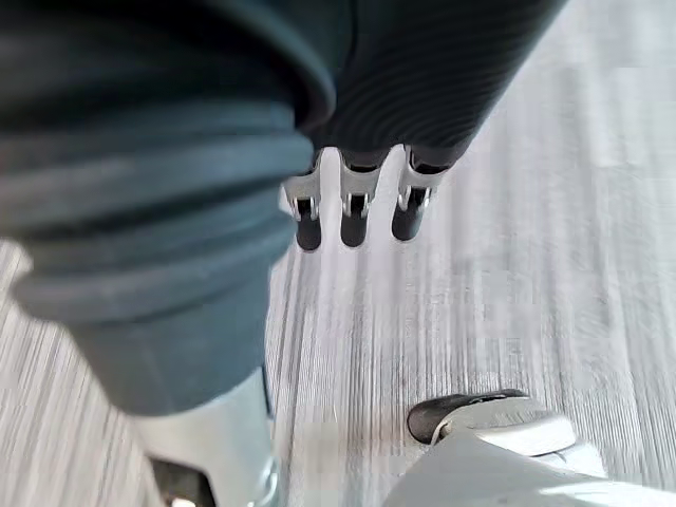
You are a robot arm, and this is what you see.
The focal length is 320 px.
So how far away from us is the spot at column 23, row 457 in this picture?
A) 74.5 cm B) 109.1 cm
A
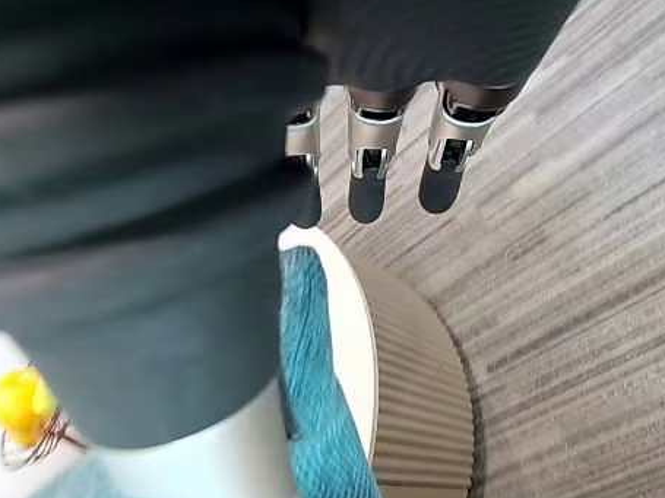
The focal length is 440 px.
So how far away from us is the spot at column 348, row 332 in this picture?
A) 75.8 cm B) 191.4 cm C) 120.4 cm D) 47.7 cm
D
